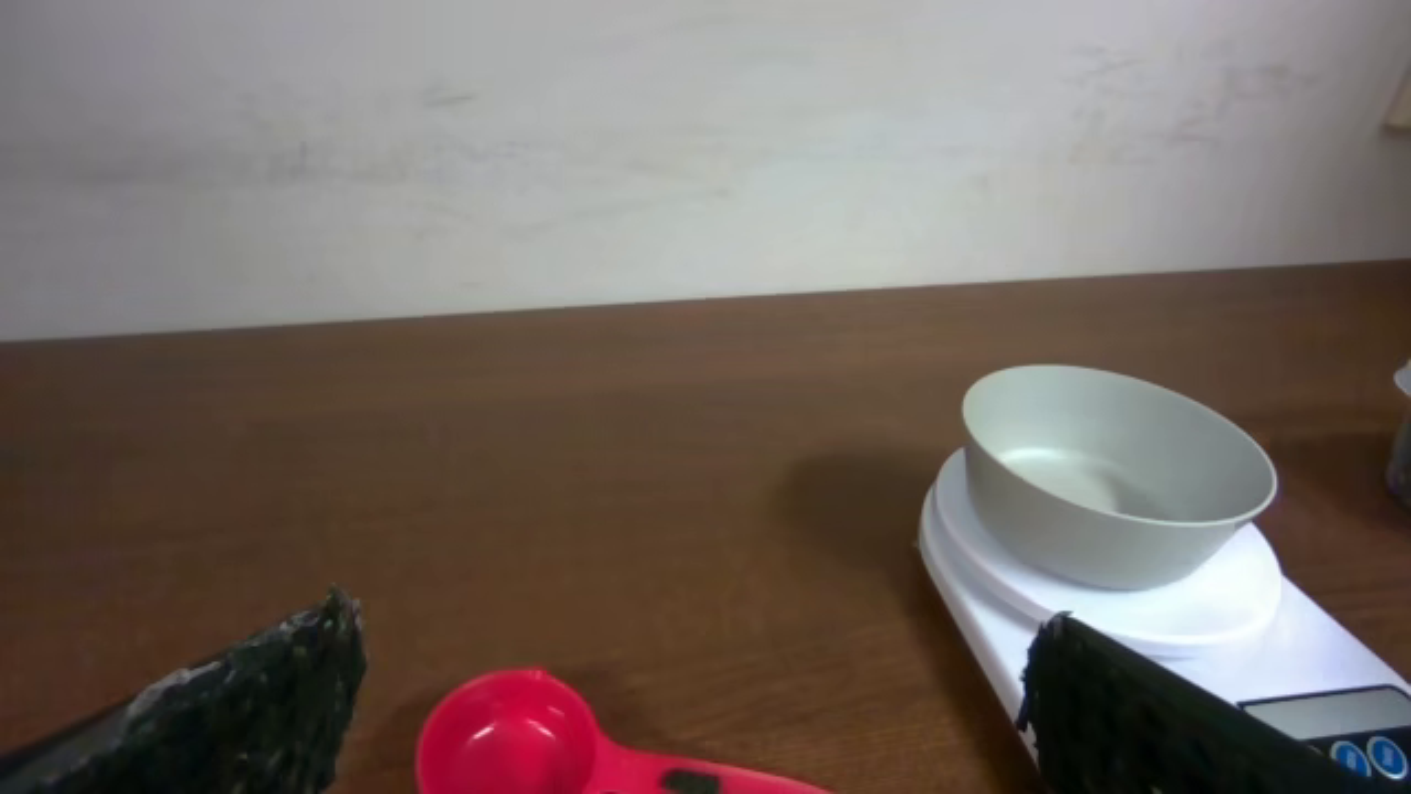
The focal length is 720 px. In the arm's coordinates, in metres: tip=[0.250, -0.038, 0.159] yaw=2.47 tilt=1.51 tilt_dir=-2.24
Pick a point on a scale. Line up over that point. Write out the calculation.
Scale: at (1226, 627)
Going straight down, the gripper lands: below the picture
Error right in the picture ≈ 0.206 m
Error up in the picture ≈ 0.132 m
Picture right, in the arm's axes = (cos(yaw), sin(yaw)) = (cos(2.47), sin(2.47)) = (-0.783, 0.622)
Picture up, in the arm's axes = (-sin(yaw), cos(yaw)) = (-0.622, -0.783)
Move = error right × picture right + error up × picture up = 0.206 × (-0.783, 0.622) + 0.132 × (-0.622, -0.783) = (-0.243, 0.025) m
New position = tip + move = (0.250, -0.038) + (-0.243, 0.025) = (0.007, -0.013) m
Distance to move = √((-0.243)² + 0.025²) = 0.244 m
Already lined up (within 0.02 m)? 0.244 ≥ 0.02, so no
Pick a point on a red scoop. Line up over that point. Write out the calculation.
Red scoop: at (512, 737)
Going straight down, the gripper lands: below the picture
Error right in the picture ≈ -0.068 m
Error up in the picture ≈ 0.095 m
Picture right, in the arm's axes = (cos(yaw), sin(yaw)) = (cos(2.47), sin(2.47)) = (-0.783, 0.622)
Picture up, in the arm's axes = (-sin(yaw), cos(yaw)) = (-0.622, -0.783)
Move = error right × picture right + error up × picture up = -0.068 × (-0.783, 0.622) + 0.095 × (-0.622, -0.783) = (-0.006, -0.117) m
New position = tip + move = (0.250, -0.038) + (-0.006, -0.117) = (0.244, -0.155) m
Distance to move = √((-0.006)² + (-0.117)²) = 0.117 m
Already lined up (within 0.02 m)? 0.117 ≥ 0.02, so no
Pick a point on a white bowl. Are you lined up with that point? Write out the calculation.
White bowl: at (1118, 477)
Going straight down, the gripper lands: below the picture
Error right in the picture ≈ 0.202 m
Error up in the picture ≈ 0.215 m
Picture right, in the arm's axes = (cos(yaw), sin(yaw)) = (cos(2.47), sin(2.47)) = (-0.783, 0.622)
Picture up, in the arm's axes = (-sin(yaw), cos(yaw)) = (-0.622, -0.783)
Move = error right × picture right + error up × picture up = 0.202 × (-0.783, 0.622) + 0.215 × (-0.622, -0.783) = (-0.292, -0.043) m
New position = tip + move = (0.250, -0.038) + (-0.292, -0.043) = (-0.042, -0.081) m
Distance to move = √((-0.292)² + (-0.043)²) = 0.295 m
Lined up (within 0.02 m)? 0.295 ≥ 0.02, so no
